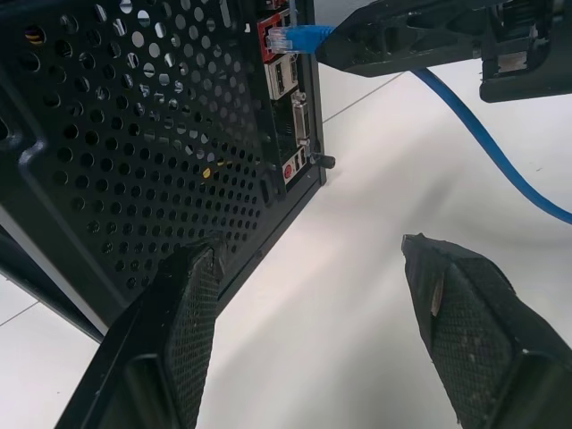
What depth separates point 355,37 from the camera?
140 mm

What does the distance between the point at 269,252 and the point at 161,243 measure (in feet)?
0.32

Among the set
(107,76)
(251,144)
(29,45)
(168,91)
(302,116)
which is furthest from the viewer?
(302,116)

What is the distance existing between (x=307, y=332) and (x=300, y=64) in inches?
6.20

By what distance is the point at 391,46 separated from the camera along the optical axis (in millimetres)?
130

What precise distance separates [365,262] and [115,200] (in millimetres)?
149

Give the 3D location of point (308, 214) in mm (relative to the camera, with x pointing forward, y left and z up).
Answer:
(265, -17, 2)

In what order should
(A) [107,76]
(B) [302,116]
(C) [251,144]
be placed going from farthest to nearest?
(B) [302,116], (C) [251,144], (A) [107,76]

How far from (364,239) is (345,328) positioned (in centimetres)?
7.0

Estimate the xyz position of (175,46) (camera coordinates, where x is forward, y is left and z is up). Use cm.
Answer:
(13.7, 4.3, 6.7)

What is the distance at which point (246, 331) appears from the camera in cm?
19.6

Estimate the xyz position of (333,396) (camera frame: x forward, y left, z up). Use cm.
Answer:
(16.1, -2.2, -8.3)

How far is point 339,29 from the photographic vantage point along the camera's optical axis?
5.76 inches

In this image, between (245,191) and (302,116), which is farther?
(302,116)

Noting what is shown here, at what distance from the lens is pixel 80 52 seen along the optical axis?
0.11 meters

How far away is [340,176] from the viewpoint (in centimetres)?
29.4

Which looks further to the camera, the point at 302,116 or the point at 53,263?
the point at 302,116

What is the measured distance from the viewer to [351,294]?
204mm

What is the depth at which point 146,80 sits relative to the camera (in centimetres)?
13.0

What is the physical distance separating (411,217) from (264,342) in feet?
0.43

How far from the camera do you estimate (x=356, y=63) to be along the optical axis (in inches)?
5.81

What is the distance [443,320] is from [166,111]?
4.83 inches
